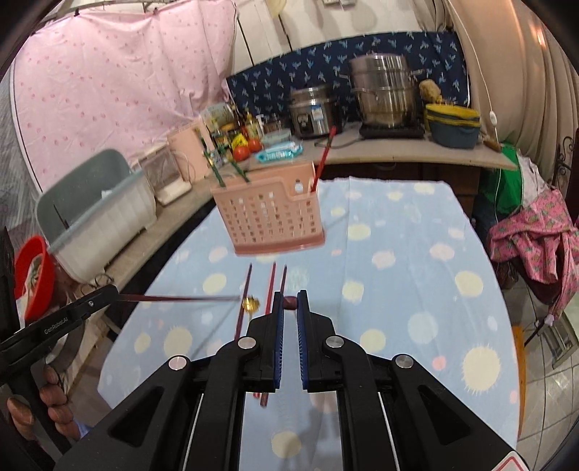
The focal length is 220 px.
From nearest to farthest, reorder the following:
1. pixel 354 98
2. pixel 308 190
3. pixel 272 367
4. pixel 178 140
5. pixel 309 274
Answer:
pixel 272 367 < pixel 309 274 < pixel 308 190 < pixel 178 140 < pixel 354 98

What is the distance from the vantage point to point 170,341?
0.323 metres

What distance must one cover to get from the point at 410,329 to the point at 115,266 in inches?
27.73

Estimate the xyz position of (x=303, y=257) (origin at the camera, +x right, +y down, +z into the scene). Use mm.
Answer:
(23, 26, 411)

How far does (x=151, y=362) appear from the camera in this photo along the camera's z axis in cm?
29.1

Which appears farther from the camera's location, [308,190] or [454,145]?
[454,145]

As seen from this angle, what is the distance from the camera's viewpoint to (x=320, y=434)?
0.587 ft

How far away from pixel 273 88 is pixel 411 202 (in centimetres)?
116.5

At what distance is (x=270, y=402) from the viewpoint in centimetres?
22.2

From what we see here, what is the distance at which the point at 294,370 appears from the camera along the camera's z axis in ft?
0.829

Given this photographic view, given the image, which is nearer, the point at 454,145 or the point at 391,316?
the point at 391,316

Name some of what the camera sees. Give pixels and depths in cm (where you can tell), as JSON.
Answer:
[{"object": "pink basket", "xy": [270, 221], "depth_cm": 40.2}, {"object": "loose chopsticks", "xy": [270, 288]}]

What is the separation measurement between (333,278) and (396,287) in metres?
0.104

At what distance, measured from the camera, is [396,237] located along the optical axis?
0.390 m

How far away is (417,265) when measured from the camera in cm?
32.7

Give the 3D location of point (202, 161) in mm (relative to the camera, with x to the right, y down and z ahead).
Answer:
(-378, -348, 860)

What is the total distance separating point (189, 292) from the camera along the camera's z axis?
16.07 inches

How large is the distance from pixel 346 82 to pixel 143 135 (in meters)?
1.074
